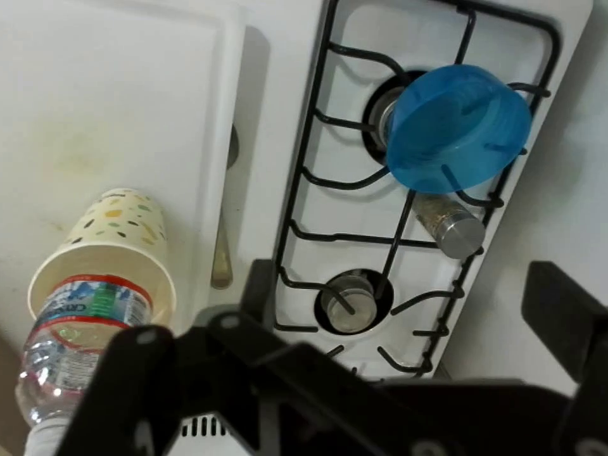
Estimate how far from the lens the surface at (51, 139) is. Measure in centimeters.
35.3 cm.

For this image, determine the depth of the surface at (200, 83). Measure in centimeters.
35.7 cm.

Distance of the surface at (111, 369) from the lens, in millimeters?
97 mm.

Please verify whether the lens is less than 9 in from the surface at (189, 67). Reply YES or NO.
NO.

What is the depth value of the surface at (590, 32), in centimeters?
48.5 cm.

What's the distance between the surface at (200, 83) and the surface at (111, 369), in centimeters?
29.8 cm.

